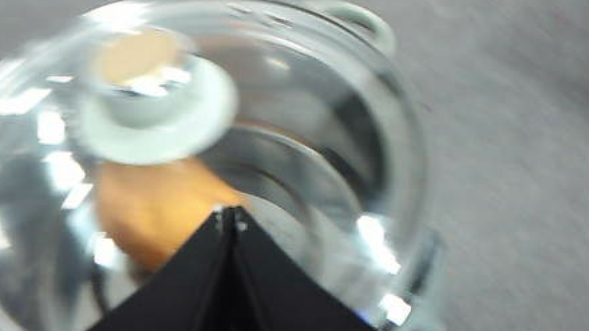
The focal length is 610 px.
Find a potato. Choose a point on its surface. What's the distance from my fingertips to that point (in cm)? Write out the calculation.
Where the fingertips would meet: at (229, 226), depth ~ 13.3 cm
Potato: at (159, 209), depth ~ 26.6 cm
Forward = object depth - fingertip depth = 26.6 - 13.3 = 13.3 cm
Right of the fingertips ~ -3.0 cm
Down from the fingertips ~ 1.9 cm
Distance = sqrt(forward**2 + right**2 + down**2) = sqrt(13.3**2 + (-3.0)**2 + 1.9**2) = 13.8 cm
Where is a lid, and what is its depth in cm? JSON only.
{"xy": [180, 145], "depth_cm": 25.0}
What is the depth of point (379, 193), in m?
0.29
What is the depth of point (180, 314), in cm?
8.6
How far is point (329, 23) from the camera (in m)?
0.34
